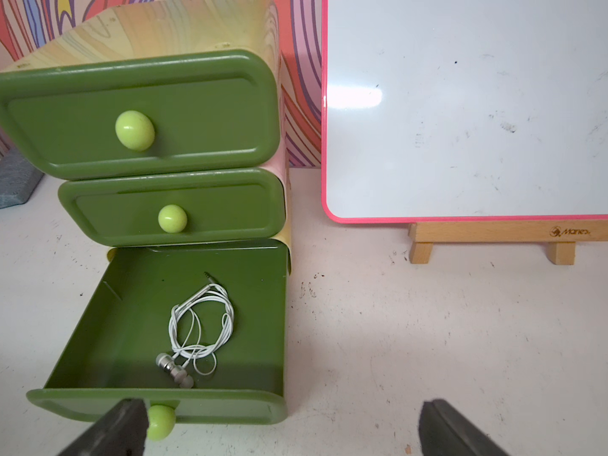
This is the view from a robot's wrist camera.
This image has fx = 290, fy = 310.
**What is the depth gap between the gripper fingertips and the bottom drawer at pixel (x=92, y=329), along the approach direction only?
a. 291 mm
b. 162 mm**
b. 162 mm

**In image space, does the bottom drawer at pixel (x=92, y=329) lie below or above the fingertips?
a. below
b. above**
b. above

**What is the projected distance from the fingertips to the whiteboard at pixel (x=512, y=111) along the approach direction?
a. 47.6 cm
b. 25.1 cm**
b. 25.1 cm

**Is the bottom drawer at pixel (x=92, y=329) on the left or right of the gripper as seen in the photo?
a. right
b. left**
b. left

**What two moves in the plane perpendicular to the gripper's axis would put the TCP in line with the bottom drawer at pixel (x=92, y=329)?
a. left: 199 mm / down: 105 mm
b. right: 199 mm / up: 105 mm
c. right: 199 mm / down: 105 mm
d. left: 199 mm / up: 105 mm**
a. left: 199 mm / down: 105 mm

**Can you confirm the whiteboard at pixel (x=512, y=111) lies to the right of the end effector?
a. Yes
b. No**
a. Yes

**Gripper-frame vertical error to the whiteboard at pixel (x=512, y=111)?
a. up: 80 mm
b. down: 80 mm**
a. up: 80 mm

